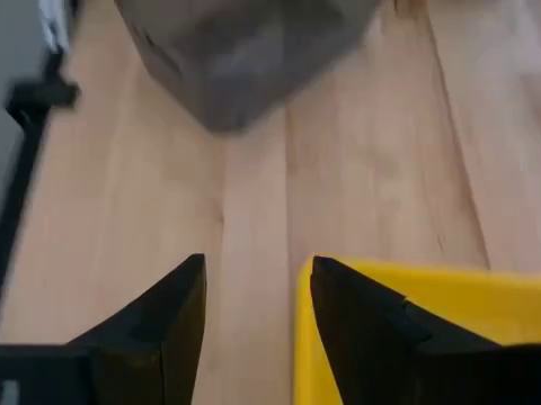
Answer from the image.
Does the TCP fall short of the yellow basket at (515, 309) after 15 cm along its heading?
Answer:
no
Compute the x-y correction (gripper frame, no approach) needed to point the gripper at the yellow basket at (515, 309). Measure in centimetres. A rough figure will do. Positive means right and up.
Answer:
(16, -8)
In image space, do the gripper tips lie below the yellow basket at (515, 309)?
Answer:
no
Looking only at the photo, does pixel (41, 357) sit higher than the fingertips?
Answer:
no
